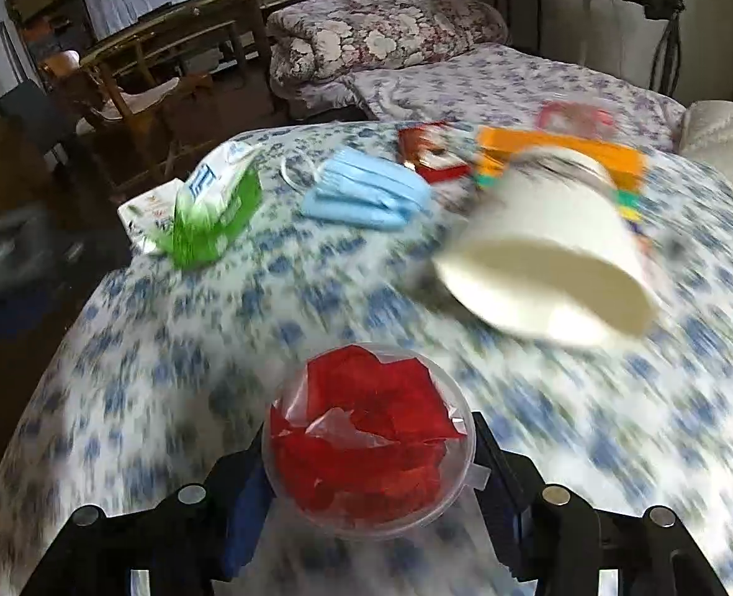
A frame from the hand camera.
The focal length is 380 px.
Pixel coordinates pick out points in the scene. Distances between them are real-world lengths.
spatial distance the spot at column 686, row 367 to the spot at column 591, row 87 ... 106.1 cm
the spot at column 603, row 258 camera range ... 11.1 cm
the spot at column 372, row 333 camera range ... 17.5 cm
